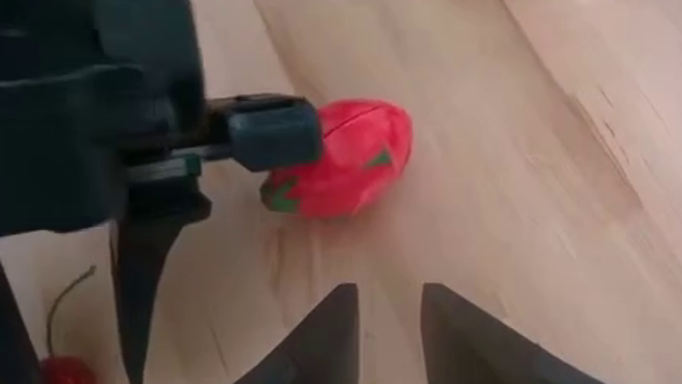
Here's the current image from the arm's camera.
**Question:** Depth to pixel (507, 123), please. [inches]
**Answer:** 10.5 inches

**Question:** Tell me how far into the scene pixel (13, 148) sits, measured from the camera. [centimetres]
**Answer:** 9.4 centimetres

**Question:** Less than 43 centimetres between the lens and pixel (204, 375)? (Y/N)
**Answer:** Y

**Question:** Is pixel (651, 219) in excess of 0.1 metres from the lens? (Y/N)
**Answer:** Y

